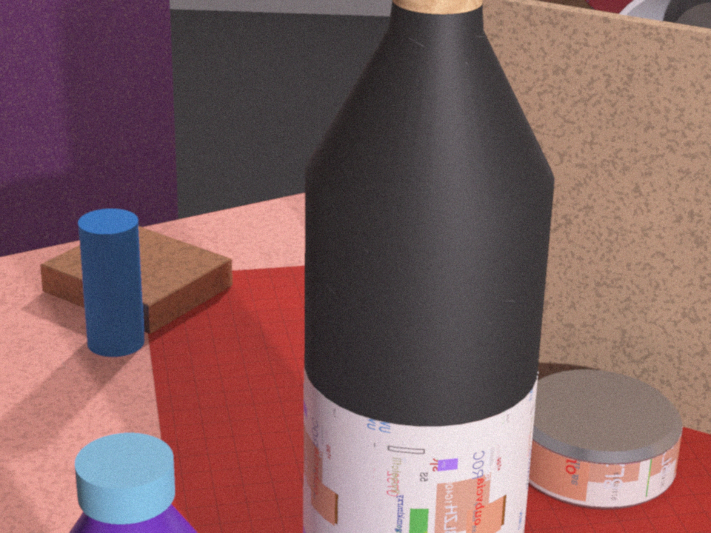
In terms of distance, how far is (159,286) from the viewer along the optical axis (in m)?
0.89

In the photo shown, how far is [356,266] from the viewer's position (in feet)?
1.61

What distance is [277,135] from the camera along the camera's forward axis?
3.37 meters

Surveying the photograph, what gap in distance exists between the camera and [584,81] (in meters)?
0.74

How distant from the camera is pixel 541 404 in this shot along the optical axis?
2.455 feet

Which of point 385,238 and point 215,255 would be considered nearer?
point 385,238

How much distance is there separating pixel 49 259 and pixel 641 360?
39.7 centimetres

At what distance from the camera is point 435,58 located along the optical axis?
1.563 ft

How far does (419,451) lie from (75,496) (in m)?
0.27

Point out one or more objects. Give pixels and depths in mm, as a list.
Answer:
- cylinder [112, 282]: 828 mm

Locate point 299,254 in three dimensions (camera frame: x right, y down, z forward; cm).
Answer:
(-3.7, -0.8, 97.4)

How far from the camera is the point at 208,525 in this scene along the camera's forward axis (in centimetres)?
71.0

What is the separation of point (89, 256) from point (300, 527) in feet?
0.70

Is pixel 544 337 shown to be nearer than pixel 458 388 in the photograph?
No

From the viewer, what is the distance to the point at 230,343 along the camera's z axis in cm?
86.6

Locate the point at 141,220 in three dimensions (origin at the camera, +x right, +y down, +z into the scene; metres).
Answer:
(-0.312, -0.066, 2.128)

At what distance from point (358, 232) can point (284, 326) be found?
0.41m

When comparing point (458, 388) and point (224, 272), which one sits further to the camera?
point (224, 272)
